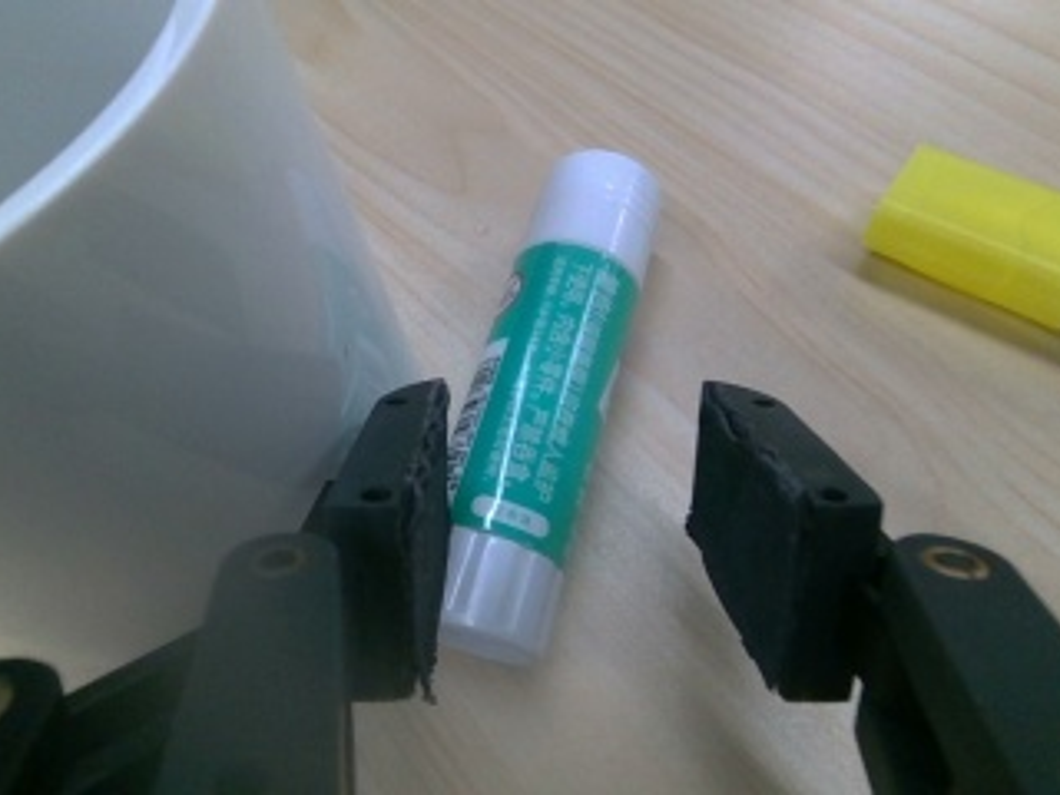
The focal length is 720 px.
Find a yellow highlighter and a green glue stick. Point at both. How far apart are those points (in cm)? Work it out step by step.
Yellow highlighter: at (1048, 253), depth ~ 13.1 cm
Green glue stick: at (551, 389), depth ~ 12.1 cm
Gap in the image plane ~ 9.5 cm
Depth gap = 13.1 - 12.1 = 1.0 cm
Straight-line distance = sqrt(gap in the image plane**2 + depth gap**2) = sqrt(9.5**2 + 1.0**2) = 9.6 cm
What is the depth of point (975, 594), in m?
0.062
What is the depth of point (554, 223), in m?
0.139
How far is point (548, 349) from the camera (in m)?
0.124
